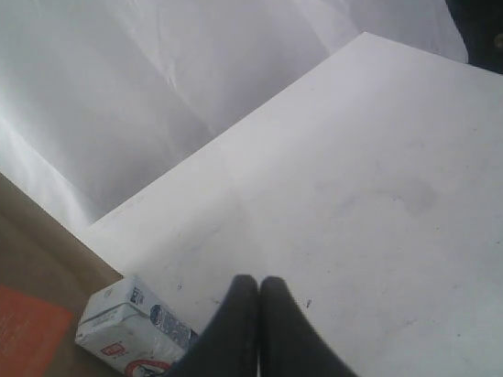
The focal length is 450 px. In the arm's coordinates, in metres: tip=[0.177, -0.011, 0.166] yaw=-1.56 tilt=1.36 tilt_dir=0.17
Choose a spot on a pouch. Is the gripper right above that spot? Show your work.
Pouch: pixel (5, 342)
Where the gripper would land: below the picture
Error right in the picture ≈ -0.219 m
Error up in the picture ≈ 0.103 m
Picture right, in the arm's axes = (cos(yaw), sin(yaw)) = (cos(-1.56), sin(-1.56)) = (0.011, -1.000)
Picture up, in the arm's axes = (-sin(yaw), cos(yaw)) = (1.000, 0.011)
Move = error right * picture right + error up * picture up = -0.219 * (0.011, -1.000) + 0.103 * (1.000, 0.011) = (0.101, 0.220) m
Target = tip + move = (0.177, -0.011) + (0.101, 0.220) = (0.278, 0.209) m
Length of the move = sqrt(0.101^2 + 0.220^2) = 0.242 m
Lined up (within 0.02 m)? 0.242 >= 0.02, so no
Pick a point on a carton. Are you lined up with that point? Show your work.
Carton: pixel (128, 329)
Where the gripper would land: below the picture
Error right in the picture ≈ -0.159 m
Error up in the picture ≈ 0.116 m
Picture right, in the arm's axes = (cos(yaw), sin(yaw)) = (cos(-1.56), sin(-1.56)) = (0.011, -1.000)
Picture up, in the arm's axes = (-sin(yaw), cos(yaw)) = (1.000, 0.011)
Move = error right * picture right + error up * picture up = -0.159 * (0.011, -1.000) + 0.116 * (1.000, 0.011) = (0.114, 0.160) m
Target = tip + move = (0.177, -0.011) + (0.114, 0.160) = (0.291, 0.149) m
Length of the move = sqrt(0.114^2 + 0.160^2) = 0.196 m
Lined up (within 0.02 m)? 0.196 >= 0.02, so no
